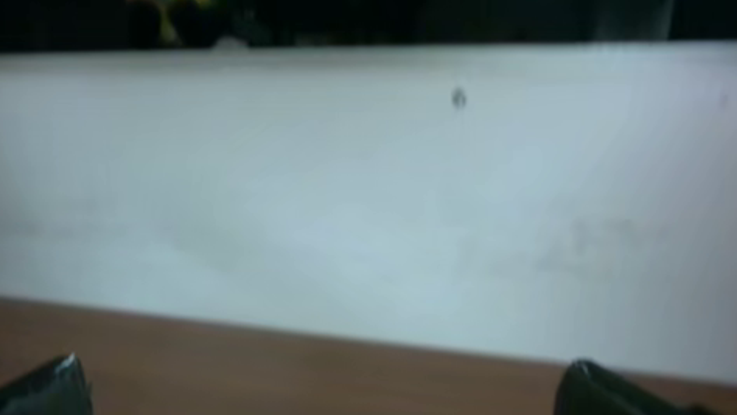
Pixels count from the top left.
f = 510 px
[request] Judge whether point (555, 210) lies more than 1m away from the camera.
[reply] no
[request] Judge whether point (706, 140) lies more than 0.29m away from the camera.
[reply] yes
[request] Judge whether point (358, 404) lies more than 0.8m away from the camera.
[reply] no
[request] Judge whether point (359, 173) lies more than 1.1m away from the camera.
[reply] no
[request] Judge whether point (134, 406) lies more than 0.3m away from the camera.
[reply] yes
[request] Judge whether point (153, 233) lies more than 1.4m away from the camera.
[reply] no
